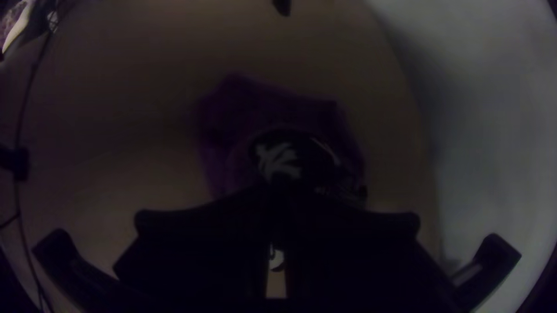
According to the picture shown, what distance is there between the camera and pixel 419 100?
484 mm

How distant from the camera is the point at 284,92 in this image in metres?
0.242

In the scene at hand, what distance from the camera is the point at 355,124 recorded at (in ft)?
0.956

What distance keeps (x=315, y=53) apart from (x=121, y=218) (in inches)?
13.90

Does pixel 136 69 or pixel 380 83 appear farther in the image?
pixel 380 83

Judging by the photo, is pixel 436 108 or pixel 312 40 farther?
pixel 436 108

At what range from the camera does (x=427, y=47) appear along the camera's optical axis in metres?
0.421

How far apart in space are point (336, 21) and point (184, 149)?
0.384m

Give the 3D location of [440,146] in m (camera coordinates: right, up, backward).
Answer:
(0.457, -0.038, -0.426)

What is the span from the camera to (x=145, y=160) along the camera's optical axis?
171mm

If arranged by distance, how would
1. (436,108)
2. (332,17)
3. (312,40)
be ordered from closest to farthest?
(312,40), (332,17), (436,108)

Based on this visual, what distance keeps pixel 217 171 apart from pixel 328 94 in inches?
7.70

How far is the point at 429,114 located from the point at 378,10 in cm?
41.1

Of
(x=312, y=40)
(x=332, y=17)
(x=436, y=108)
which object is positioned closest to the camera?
(x=312, y=40)

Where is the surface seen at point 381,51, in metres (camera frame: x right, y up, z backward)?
(0.246, 0.196, -0.404)

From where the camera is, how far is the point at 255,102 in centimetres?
20.1

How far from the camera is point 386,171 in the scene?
289 millimetres

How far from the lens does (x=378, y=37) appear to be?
1.393 feet

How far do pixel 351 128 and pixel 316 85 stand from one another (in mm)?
83

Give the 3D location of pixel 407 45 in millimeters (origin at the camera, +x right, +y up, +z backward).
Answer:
(404, 276, -487)

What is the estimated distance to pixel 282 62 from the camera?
0.901 ft

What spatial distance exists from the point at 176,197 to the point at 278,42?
10.02 inches

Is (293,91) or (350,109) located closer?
(293,91)
